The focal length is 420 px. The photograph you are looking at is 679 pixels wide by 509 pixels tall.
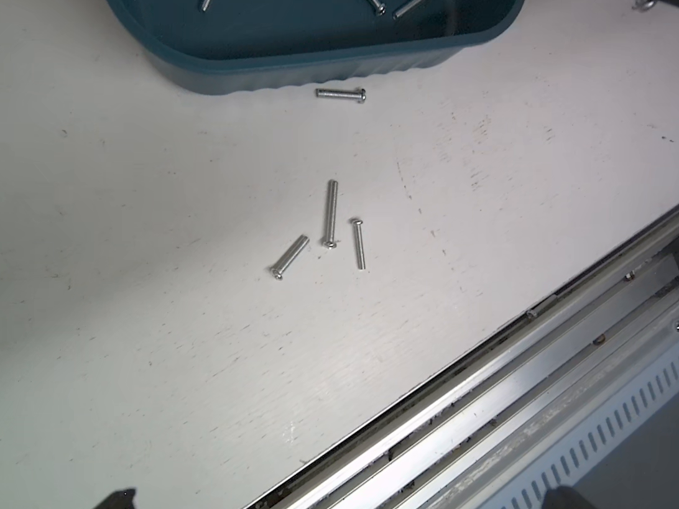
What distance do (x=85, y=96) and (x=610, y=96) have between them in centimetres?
40.4

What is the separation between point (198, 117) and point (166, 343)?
13.4cm

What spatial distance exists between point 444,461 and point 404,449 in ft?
0.125

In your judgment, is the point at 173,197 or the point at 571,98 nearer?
the point at 173,197

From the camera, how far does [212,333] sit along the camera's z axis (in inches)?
10.47

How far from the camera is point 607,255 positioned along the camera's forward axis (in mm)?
363

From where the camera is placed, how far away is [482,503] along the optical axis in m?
0.316

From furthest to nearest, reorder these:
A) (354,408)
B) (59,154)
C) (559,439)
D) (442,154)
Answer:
(559,439) > (442,154) > (354,408) > (59,154)

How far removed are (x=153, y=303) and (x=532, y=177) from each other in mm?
296

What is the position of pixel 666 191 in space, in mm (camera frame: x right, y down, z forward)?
(301, -54, 383)

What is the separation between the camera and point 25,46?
0.242 metres

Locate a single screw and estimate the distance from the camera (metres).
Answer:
(341, 94), 0.293 metres

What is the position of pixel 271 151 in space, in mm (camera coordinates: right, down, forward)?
(-45, -63, 280)

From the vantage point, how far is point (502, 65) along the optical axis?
1.097ft

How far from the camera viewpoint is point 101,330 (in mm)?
248

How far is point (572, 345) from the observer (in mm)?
348

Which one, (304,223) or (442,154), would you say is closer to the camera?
(304,223)

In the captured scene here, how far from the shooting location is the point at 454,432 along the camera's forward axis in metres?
0.314
